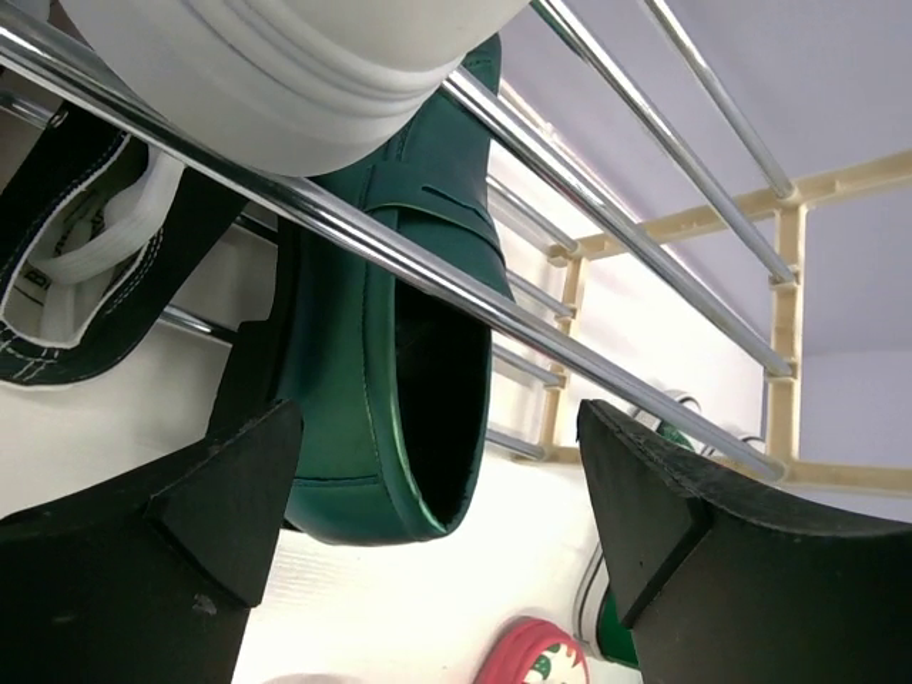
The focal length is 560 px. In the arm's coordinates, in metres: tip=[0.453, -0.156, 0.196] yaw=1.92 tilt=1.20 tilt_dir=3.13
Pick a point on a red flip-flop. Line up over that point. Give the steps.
Red flip-flop: pixel (533, 651)
Going straight down, the gripper lands at: (207, 426)
Error right in the picture ≈ 0.220 m
Error up in the picture ≈ -0.153 m
Picture right, in the arm's axes = (cos(yaw), sin(yaw)) = (cos(1.92), sin(1.92)) = (-0.342, 0.940)
Picture up, in the arm's axes = (-sin(yaw), cos(yaw)) = (-0.940, -0.342)
Move = error right * picture right + error up * picture up = 0.220 * (-0.342, 0.940) + (-0.153) * (-0.940, -0.342) = (0.069, 0.259) m
New position = tip + move = (0.453, -0.156) + (0.069, 0.259) = (0.522, 0.103) m
Distance to move = sqrt(0.069^2 + 0.259^2) = 0.268 m
Lined up before the move (within 0.02 m)? 0.268 >= 0.02, so no
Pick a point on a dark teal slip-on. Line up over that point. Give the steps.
Dark teal slip-on: pixel (385, 366)
Going straight down, the gripper lands at: (207, 426)
Error right in the picture ≈ 0.019 m
Error up in the picture ≈ 0.019 m
Picture right, in the arm's axes = (cos(yaw), sin(yaw)) = (cos(1.92), sin(1.92)) = (-0.342, 0.940)
Picture up, in the arm's axes = (-sin(yaw), cos(yaw)) = (-0.940, -0.342)
Move = error right * picture right + error up * picture up = 0.019 * (-0.342, 0.940) + 0.019 * (-0.940, -0.342) = (-0.024, 0.011) m
New position = tip + move = (0.453, -0.156) + (-0.024, 0.011) = (0.429, -0.145) m
Distance to move = sqrt((-0.024)^2 + 0.011^2) = 0.026 m
Lined up before the move (within 0.02 m)? 0.026 >= 0.02, so no
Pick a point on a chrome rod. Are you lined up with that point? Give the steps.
Chrome rod: pixel (755, 238)
Going straight down, the gripper lands at: (207, 426)
Error right in the picture ≈ 0.204 m
Error up in the picture ≈ 0.096 m
Picture right, in the arm's axes = (cos(yaw), sin(yaw)) = (cos(1.92), sin(1.92)) = (-0.342, 0.940)
Picture up, in the arm's axes = (-sin(yaw), cos(yaw)) = (-0.940, -0.342)
Move = error right * picture right + error up * picture up = 0.204 * (-0.342, 0.940) + 0.096 * (-0.940, -0.342) = (-0.160, 0.159) m
New position = tip + move = (0.453, -0.156) + (-0.160, 0.159) = (0.293, 0.003) m
Distance to move = sqrt((-0.160)^2 + 0.159^2) = 0.226 m
Lined up (within 0.02 m)? 0.226 >= 0.02, so no
